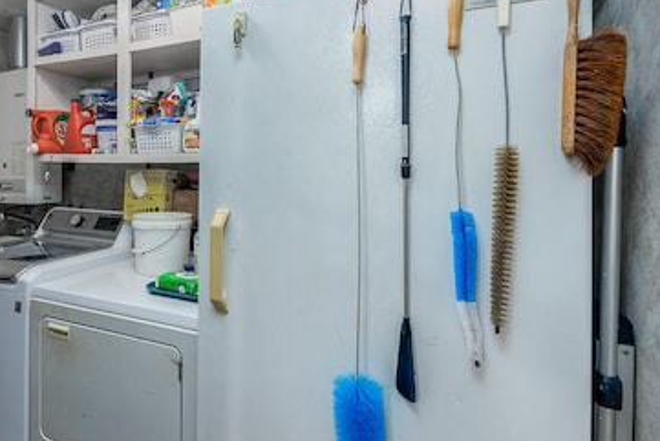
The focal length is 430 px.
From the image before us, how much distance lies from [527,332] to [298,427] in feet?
1.80

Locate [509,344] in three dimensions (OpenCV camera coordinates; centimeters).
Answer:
(33, 23, 97)

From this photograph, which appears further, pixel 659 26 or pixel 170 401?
pixel 170 401

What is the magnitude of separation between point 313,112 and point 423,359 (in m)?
0.59

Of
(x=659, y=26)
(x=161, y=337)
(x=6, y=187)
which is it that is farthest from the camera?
(x=6, y=187)

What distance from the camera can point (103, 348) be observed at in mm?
1290

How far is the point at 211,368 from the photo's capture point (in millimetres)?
1150

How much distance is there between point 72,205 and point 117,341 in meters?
1.44

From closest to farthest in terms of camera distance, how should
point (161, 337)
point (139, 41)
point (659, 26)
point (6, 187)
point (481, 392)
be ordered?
point (659, 26), point (481, 392), point (161, 337), point (139, 41), point (6, 187)

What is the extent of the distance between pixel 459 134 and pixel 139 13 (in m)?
1.51

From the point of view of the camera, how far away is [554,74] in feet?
2.96

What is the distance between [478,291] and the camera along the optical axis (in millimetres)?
968

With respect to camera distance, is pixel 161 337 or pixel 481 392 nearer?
pixel 481 392

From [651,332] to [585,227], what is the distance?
0.65 ft

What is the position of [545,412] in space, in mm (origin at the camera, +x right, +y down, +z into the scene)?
(386, 352, 974)

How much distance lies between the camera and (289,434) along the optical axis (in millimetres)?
1101

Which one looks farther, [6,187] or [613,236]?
[6,187]

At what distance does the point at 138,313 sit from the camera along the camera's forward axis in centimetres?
125

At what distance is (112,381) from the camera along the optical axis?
50.9 inches

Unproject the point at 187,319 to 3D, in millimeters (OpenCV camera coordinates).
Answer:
(-423, 278, 1208)

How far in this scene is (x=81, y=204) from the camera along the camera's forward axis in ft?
7.53

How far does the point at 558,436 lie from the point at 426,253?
40cm

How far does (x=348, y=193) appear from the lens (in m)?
1.01
